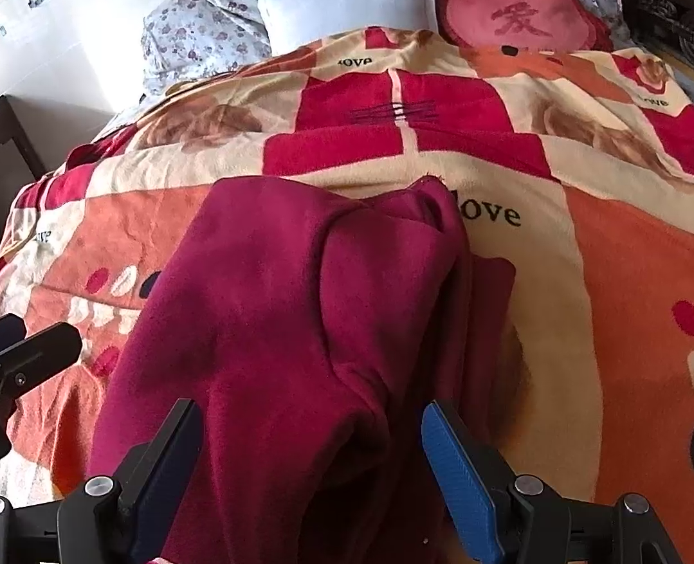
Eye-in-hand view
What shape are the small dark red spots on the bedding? Roughly oval
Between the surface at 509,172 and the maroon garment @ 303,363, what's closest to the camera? The maroon garment @ 303,363.
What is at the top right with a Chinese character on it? It looks like a red pillow or cushion.
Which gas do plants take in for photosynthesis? Carbon dioxide
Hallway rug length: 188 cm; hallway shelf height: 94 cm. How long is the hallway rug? The hallway rug is 188 cm long.
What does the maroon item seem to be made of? Soft fleece-like fabric
